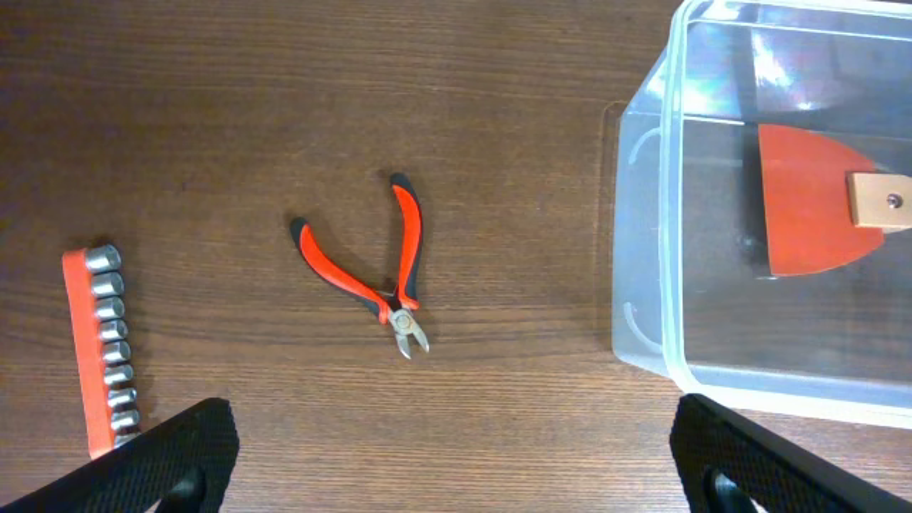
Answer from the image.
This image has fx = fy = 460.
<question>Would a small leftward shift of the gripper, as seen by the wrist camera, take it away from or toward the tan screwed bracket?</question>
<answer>away from</answer>
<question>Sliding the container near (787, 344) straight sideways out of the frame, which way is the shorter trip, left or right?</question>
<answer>right</answer>
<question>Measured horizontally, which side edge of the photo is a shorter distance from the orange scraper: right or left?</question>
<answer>right</answer>
